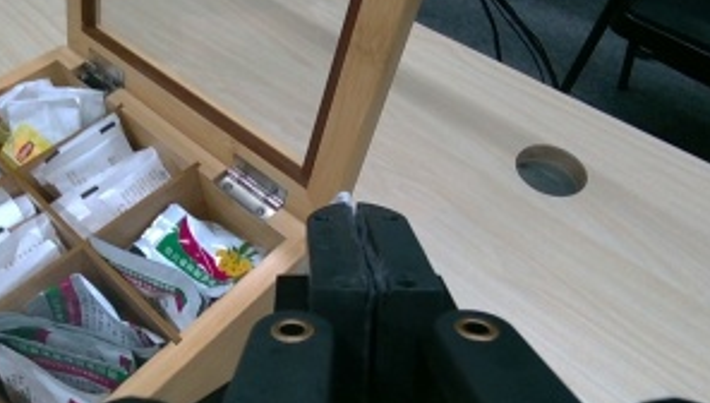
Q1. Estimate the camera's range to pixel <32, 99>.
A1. 0.303 meters

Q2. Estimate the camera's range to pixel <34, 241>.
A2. 0.251 meters

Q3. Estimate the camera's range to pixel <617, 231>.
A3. 0.359 meters

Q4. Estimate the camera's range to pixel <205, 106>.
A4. 0.277 meters

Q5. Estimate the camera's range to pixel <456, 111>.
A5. 0.423 meters

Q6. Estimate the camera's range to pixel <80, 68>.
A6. 0.317 meters

